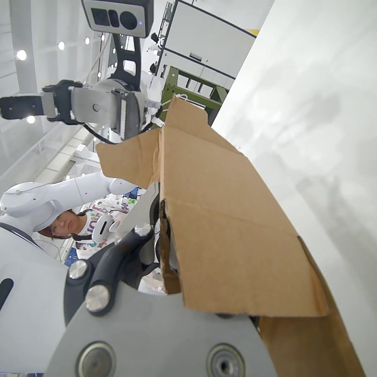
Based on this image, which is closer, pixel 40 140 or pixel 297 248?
pixel 297 248

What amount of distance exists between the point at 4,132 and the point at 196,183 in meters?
5.438

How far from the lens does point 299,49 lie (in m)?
0.259

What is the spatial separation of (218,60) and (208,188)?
1519 mm

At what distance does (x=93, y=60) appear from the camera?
491.4 centimetres

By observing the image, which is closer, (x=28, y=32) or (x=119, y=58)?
(x=119, y=58)

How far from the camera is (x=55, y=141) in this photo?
463.5cm

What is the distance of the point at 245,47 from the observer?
1.134 metres

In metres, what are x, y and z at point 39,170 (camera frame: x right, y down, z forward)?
(-4.231, -0.525, 4.226)

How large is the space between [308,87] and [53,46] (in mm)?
5740

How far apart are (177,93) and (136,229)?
807 millimetres

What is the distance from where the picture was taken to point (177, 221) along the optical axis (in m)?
0.068

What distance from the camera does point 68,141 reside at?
5003mm

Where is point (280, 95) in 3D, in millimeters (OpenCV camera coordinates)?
(159, -160, 288)

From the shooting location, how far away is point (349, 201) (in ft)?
0.567

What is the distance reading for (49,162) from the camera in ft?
14.676

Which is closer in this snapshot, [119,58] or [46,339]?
[119,58]

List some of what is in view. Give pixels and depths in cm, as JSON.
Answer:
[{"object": "brown cardboard carton", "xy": [231, 222], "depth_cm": 8.1}]
